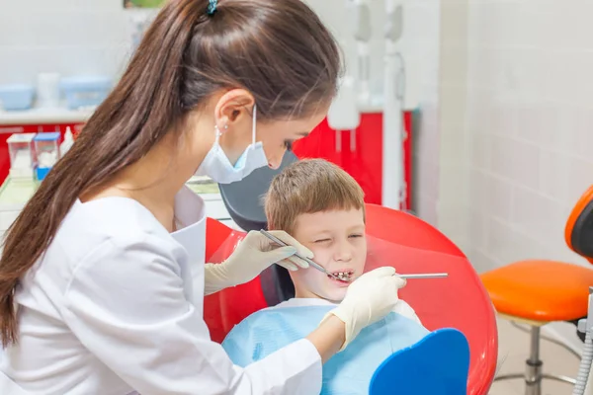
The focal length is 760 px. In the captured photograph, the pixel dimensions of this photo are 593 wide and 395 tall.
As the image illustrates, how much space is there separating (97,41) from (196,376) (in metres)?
3.24

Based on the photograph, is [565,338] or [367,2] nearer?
[565,338]

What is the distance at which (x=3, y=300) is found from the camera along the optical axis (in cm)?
119

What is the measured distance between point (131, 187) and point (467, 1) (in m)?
2.80

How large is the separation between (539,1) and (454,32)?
66 centimetres

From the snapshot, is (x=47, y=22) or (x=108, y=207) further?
(x=47, y=22)

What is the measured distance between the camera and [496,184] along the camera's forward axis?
345cm

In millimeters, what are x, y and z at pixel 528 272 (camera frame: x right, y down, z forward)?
(723, 233, 2367)

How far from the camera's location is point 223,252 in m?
1.66

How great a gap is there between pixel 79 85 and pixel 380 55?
1609 millimetres

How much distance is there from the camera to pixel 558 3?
2852 millimetres

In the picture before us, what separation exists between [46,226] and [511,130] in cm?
253

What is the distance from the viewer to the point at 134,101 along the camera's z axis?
3.74ft

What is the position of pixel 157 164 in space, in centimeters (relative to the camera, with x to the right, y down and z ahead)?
(-21, -5, 117)

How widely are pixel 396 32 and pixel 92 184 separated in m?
2.69

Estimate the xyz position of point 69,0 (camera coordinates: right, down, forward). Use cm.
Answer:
(-118, -102, 394)

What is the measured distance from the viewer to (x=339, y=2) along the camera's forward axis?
13.4ft

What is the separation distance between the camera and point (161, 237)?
1103mm

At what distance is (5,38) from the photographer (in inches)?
155

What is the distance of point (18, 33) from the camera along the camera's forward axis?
3.94 m

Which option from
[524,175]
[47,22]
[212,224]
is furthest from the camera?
[47,22]

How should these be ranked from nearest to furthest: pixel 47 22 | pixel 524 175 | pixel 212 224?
pixel 212 224, pixel 524 175, pixel 47 22
